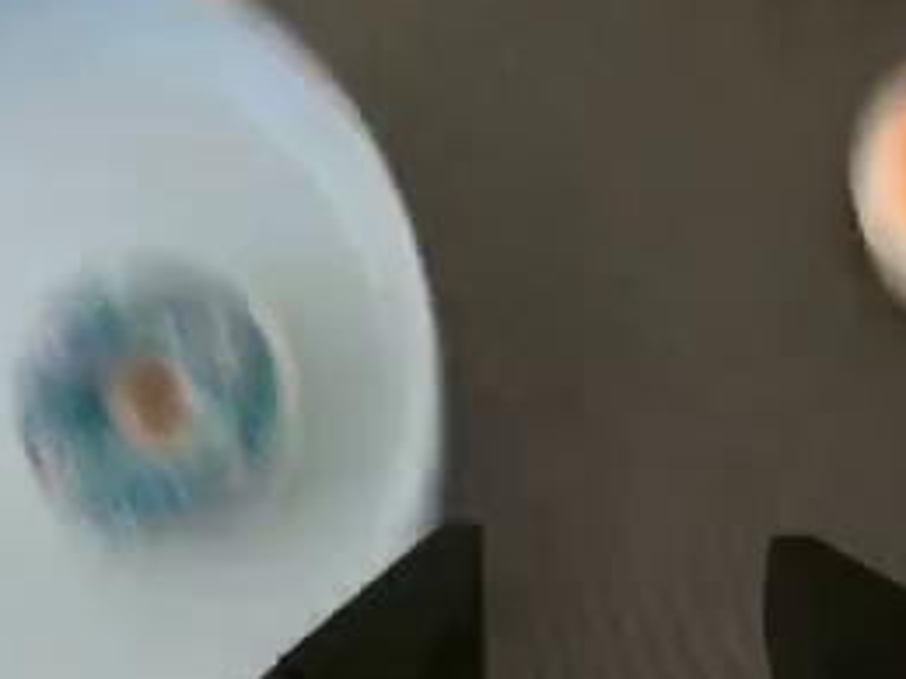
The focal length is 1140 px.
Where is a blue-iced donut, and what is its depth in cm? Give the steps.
Location: (152, 390)
Edge pixels: (23, 443), (273, 345)
Apparent size = sqrt((273 - 23)**2 + (443 - 345)**2) = 269 px
True size ~ 4.6 cm
Distance = focal length * true size / apparent size = 1140 * 4.6 / 269 = 19.5 cm
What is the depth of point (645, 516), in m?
0.20
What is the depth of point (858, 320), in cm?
20.7
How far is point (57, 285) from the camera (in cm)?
21.5
